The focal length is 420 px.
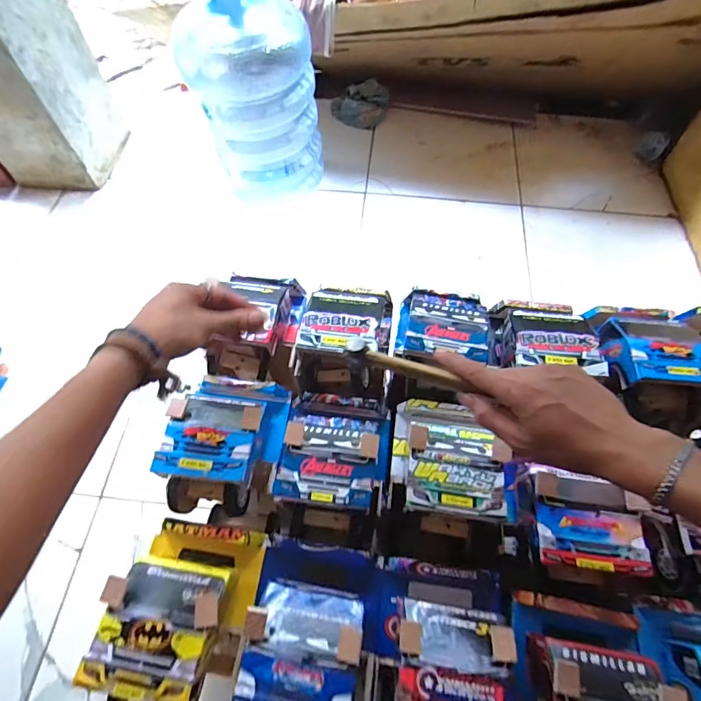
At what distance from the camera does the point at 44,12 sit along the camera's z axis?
34.35 inches

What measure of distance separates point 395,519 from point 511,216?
2.606 ft

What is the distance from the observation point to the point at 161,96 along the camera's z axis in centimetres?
129.0

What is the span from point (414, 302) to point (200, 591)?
404 mm

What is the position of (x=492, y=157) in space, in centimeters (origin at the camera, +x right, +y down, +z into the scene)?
(38.2, -51.9, 113.3)

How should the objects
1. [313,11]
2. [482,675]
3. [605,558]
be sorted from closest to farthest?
[482,675] < [605,558] < [313,11]

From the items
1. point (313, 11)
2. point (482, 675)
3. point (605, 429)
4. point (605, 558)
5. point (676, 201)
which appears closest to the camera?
point (605, 429)

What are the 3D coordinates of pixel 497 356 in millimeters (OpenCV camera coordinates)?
(209, 8, 601)

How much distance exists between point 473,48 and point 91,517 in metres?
1.357

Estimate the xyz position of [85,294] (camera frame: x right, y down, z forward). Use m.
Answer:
(-0.644, -0.136, 1.024)

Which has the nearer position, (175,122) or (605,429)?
(605,429)

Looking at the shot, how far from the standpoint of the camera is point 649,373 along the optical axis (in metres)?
0.488

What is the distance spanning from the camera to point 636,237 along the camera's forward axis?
3.366ft

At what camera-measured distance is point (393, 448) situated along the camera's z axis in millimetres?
540

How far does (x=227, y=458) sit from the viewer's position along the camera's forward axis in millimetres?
452

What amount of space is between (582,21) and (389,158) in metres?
0.503

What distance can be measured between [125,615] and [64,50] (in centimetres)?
114.9

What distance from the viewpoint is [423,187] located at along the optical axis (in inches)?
43.69

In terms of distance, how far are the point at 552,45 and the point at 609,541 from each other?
3.724 feet

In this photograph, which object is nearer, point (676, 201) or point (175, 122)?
point (676, 201)

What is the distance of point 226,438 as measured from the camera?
465 millimetres

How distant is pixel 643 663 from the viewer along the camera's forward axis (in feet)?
1.255

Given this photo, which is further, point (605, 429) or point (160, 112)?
point (160, 112)
